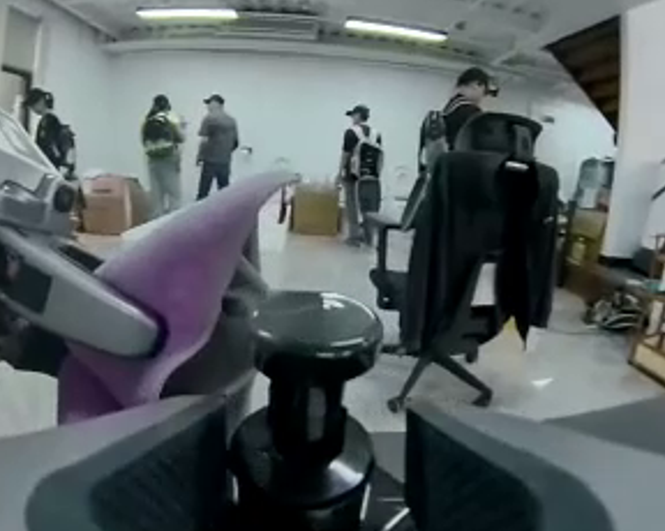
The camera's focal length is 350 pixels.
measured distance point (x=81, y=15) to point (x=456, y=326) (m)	5.18
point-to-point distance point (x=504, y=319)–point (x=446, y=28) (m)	3.56
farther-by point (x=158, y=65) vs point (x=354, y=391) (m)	2.75
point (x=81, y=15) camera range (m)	3.06
